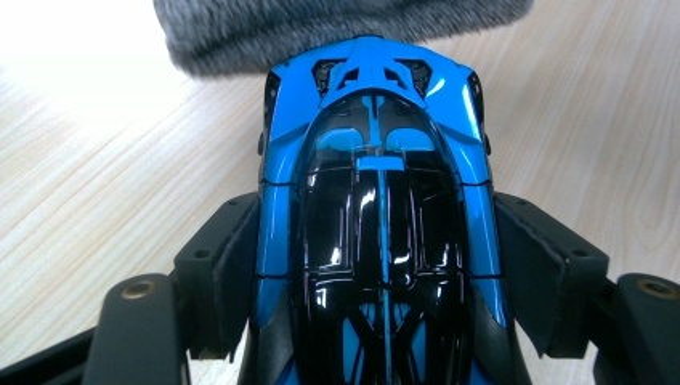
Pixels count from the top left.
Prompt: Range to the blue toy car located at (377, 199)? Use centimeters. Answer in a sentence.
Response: Seen from the camera, the blue toy car located at (377, 199) lies at a depth of 7.3 cm.

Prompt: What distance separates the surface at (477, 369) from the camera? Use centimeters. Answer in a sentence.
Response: In camera coordinates, the surface at (477, 369) has a depth of 6.9 cm.

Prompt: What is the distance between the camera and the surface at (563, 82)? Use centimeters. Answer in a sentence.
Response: The camera's distance to the surface at (563, 82) comes out to 24.4 cm.

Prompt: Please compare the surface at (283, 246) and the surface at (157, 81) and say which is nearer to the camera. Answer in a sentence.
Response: Of the surface at (283, 246) and the surface at (157, 81), the lower depth value goes to the surface at (283, 246).

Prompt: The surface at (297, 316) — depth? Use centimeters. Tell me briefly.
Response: The surface at (297, 316) is at a depth of 7.0 cm.

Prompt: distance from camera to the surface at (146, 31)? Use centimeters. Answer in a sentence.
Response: In camera coordinates, the surface at (146, 31) has a depth of 26.9 cm.

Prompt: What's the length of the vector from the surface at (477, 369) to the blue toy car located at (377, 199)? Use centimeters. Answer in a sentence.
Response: The distance separating the surface at (477, 369) and the blue toy car located at (377, 199) is roughly 4.0 cm.

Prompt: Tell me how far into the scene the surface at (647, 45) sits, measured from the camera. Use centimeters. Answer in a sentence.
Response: The distance between the lens and the surface at (647, 45) is 26.1 cm.

